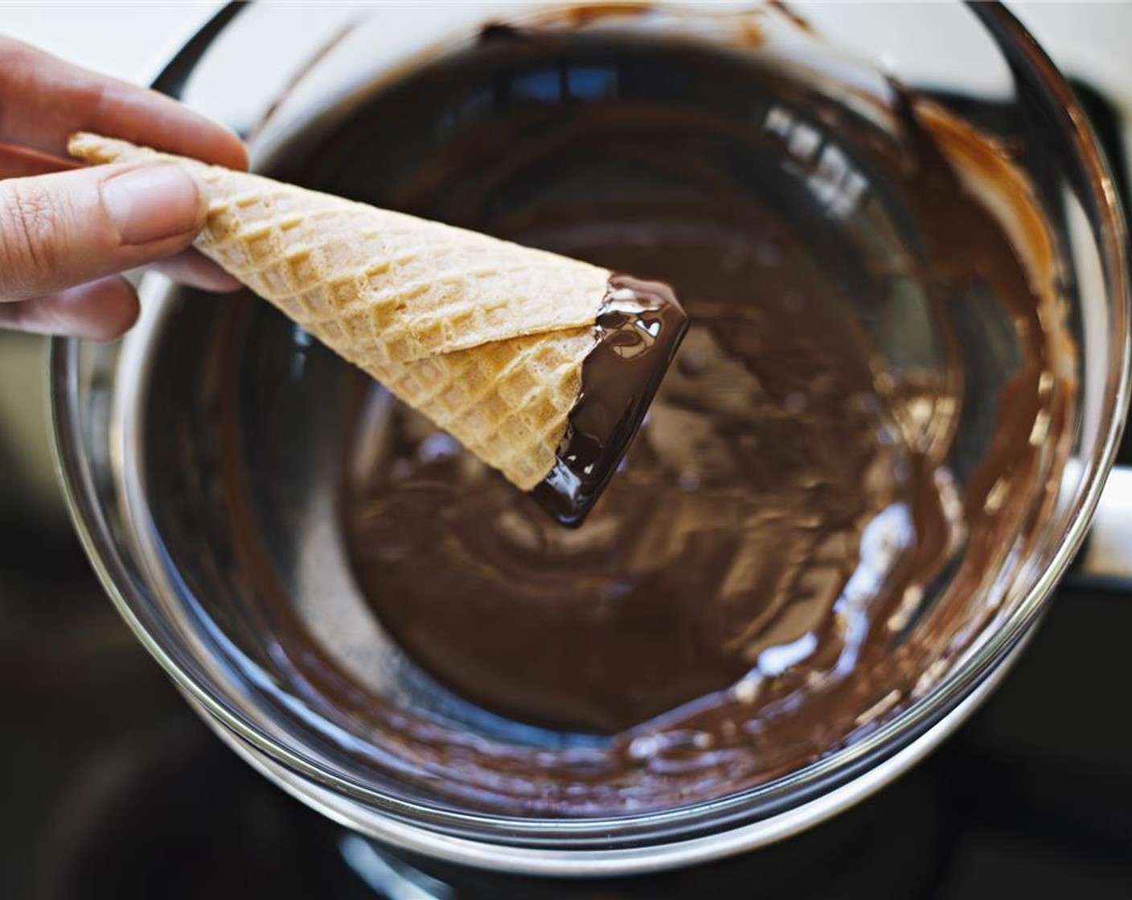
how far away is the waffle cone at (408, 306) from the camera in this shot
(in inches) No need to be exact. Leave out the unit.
13
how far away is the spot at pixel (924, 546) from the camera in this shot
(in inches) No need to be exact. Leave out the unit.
15
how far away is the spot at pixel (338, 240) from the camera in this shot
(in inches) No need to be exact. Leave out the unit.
13
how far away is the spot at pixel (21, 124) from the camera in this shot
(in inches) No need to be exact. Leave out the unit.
15
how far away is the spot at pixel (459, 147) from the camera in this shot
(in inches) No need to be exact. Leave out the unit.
16
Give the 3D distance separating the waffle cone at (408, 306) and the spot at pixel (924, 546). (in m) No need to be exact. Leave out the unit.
0.13
